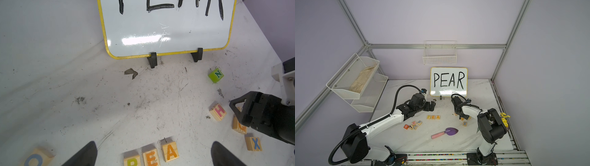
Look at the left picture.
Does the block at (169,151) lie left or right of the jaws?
Right.
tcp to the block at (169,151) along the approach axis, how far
3.5in.
